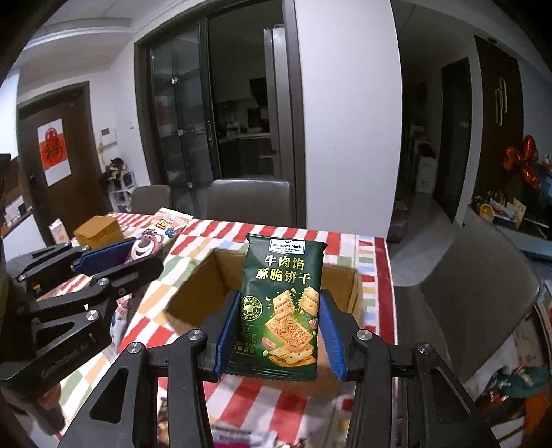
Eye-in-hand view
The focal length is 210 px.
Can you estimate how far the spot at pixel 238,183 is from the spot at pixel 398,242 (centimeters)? about 160.2 cm
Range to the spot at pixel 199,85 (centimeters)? about 126.9 cm
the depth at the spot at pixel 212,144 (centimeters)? about 150.0 cm
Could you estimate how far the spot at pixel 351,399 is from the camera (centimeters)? about 23.6 cm
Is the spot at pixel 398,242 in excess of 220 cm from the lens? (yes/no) no
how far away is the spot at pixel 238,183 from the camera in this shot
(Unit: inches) about 32.1 in
